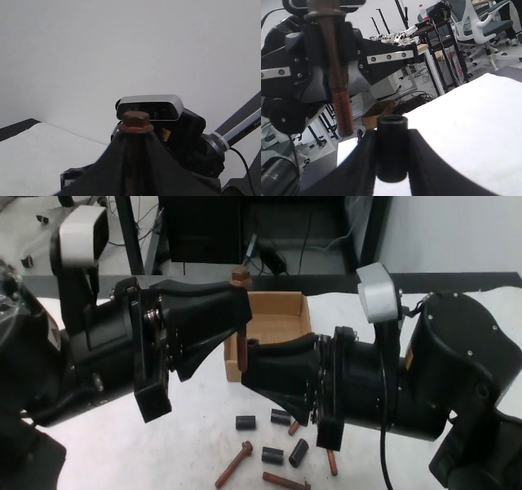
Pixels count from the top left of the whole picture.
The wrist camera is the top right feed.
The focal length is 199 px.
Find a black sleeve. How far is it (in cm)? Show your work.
Pixel: (392, 151)
Endpoints: (391, 114), (393, 182)
Size in pixels = √((393 − 391)² + (182 − 114)²) = 68 px
Physical size ≈ 3.5 cm
Depth = focal length × physical size / size in pixels = 199 × 3.5 / 68 = 10.2 cm
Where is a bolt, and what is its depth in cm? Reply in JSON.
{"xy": [336, 81], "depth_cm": 10.4}
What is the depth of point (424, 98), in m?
2.06
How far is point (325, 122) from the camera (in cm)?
262.8
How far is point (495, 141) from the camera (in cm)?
42.4
